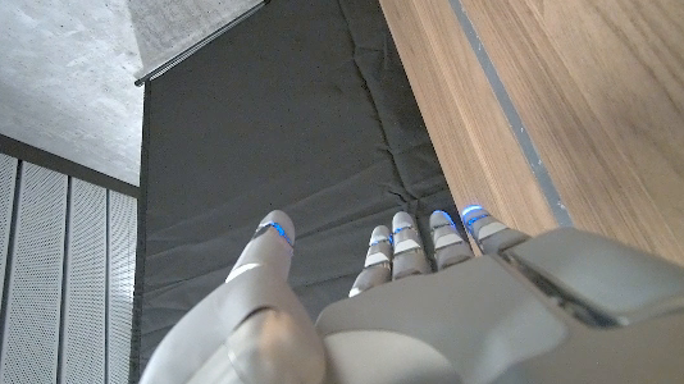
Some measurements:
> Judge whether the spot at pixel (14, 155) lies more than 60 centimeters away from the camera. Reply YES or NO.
YES
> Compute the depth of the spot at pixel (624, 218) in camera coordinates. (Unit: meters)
Approximately 0.170 meters
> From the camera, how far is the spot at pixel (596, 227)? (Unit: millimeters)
Approximately 194 millimeters
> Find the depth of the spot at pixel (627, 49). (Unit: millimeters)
Approximately 145 millimeters
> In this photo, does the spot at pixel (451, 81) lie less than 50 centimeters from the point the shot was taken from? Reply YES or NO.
YES
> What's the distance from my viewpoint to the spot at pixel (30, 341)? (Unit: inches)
Approximately 42.1 inches
